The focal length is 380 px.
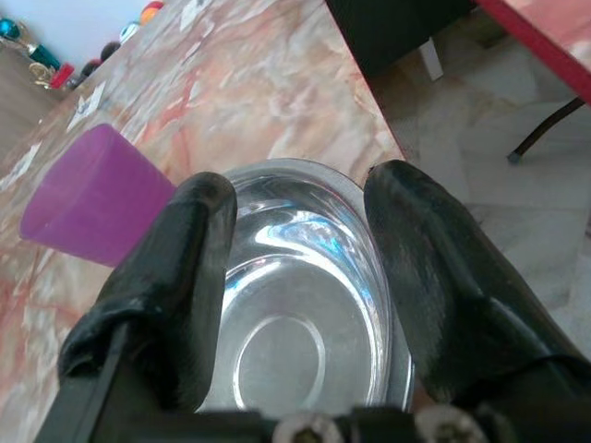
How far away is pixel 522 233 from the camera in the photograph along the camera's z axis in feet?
2.805

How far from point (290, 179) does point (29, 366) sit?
0.268m

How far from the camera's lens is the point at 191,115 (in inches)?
15.02

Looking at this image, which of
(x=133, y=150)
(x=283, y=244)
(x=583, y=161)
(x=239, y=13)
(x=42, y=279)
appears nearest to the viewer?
(x=283, y=244)

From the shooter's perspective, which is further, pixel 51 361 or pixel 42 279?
pixel 42 279

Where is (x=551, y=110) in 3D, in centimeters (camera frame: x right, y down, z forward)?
(65.0, -27.3, 92.7)

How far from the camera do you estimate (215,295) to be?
76mm

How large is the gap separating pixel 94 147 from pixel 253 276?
0.388 ft

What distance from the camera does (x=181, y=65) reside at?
0.507 meters

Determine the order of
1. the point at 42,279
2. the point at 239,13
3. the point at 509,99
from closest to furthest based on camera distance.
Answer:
the point at 42,279 → the point at 239,13 → the point at 509,99

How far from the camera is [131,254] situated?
0.065 meters

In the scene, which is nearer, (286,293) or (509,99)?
(286,293)

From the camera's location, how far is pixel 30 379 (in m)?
0.277

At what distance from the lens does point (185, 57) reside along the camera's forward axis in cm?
51.9

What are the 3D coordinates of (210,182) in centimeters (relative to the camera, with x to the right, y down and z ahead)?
(-2.0, -0.9, 9.1)

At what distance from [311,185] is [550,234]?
2.858ft

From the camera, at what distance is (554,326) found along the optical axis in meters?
0.062

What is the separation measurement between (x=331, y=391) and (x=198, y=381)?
85 millimetres

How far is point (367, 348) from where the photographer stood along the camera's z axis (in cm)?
13.8

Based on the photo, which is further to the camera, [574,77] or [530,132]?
[530,132]

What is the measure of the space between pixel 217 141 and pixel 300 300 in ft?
0.621

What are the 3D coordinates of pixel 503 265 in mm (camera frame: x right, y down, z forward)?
(34, 8, 61)

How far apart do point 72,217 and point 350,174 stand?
14.0 cm
